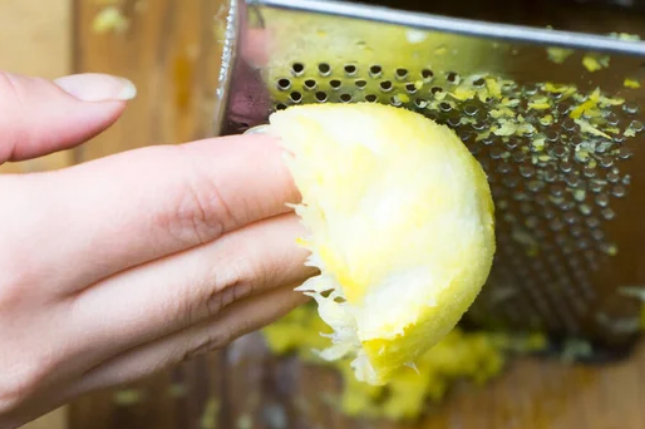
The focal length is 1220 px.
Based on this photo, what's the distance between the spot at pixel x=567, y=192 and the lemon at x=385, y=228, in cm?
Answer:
7.3 centimetres
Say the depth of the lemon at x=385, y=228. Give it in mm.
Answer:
281 millimetres
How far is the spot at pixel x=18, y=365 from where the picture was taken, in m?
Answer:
0.282 metres
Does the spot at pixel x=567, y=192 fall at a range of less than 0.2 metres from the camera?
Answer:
no
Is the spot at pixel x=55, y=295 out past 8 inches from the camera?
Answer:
yes
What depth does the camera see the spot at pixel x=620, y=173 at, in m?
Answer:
0.314 metres
